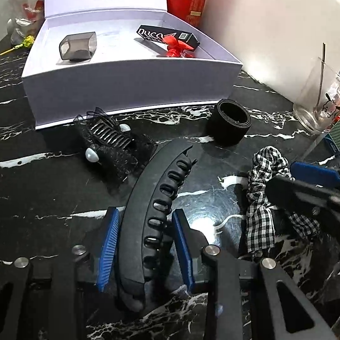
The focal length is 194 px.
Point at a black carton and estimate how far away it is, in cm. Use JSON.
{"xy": [155, 33], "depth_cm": 25.9}
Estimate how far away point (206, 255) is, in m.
0.073
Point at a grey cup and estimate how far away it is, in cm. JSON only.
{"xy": [78, 48], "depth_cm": 21.3}
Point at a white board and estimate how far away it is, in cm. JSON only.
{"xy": [270, 23], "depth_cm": 20.3}
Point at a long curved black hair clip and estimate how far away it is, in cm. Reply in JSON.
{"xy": [154, 199], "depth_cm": 12.2}
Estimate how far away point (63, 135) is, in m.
0.165
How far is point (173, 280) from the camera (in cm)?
10.9
